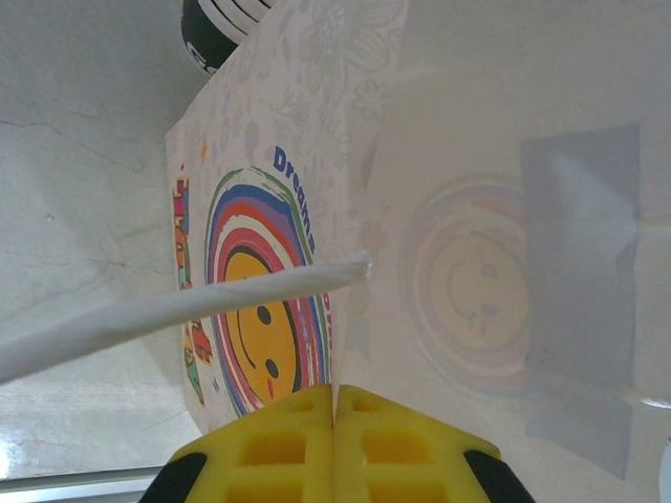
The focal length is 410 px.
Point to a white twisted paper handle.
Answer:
[190,315]

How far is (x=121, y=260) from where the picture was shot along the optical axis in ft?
0.962

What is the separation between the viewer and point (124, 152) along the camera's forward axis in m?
0.290

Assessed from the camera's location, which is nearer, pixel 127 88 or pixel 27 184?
pixel 27 184

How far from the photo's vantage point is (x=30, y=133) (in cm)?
26.3

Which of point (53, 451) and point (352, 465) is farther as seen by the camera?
point (53, 451)

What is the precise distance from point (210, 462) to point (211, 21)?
23.1 cm

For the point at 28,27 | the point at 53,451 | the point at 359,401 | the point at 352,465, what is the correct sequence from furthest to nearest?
1. the point at 53,451
2. the point at 28,27
3. the point at 359,401
4. the point at 352,465

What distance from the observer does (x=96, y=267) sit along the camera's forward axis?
0.286 meters

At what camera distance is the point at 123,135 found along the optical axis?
0.289 m

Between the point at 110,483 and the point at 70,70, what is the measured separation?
29.3 centimetres

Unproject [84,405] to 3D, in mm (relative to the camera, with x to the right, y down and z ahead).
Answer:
(-173, 108, 288)

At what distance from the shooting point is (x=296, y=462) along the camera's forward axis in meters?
0.071

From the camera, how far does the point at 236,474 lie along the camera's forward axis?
0.058 metres

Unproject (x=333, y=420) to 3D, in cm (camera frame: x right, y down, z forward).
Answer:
(0.1, 3.0, 7.3)

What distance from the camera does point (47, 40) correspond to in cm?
26.4

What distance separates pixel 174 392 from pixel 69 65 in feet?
0.798

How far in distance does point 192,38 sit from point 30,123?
0.118 m
